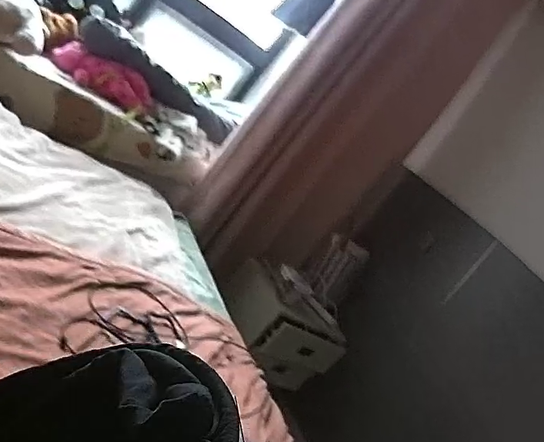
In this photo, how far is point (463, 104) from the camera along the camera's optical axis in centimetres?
200.7

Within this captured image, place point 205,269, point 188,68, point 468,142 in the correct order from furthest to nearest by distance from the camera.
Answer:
point 188,68 > point 468,142 > point 205,269

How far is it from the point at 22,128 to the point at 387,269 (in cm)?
145.4

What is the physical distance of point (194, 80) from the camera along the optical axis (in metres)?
2.421

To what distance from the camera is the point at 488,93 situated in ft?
6.359

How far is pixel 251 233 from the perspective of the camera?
1796mm

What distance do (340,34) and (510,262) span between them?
99.4cm

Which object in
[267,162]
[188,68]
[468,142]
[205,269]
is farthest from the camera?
[188,68]

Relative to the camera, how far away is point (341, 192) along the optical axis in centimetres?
188.2

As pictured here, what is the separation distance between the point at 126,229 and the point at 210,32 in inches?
59.23

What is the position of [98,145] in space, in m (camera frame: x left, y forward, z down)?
(0.581, 1.524, -0.269)

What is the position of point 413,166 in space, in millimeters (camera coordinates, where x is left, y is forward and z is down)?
(-638, 2058, -251)

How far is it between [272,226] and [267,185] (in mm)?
180

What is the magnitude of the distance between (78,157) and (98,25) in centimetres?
60.1

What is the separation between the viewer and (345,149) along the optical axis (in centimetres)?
178.6

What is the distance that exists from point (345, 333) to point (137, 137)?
111.3 centimetres

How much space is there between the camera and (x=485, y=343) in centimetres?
150.9

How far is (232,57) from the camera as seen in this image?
2450mm

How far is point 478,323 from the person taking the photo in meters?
1.561

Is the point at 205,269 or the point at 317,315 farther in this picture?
the point at 317,315

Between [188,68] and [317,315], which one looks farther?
[188,68]

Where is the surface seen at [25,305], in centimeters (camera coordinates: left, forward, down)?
(40.8, 70.1, 13.4)

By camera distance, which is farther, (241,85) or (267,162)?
(241,85)
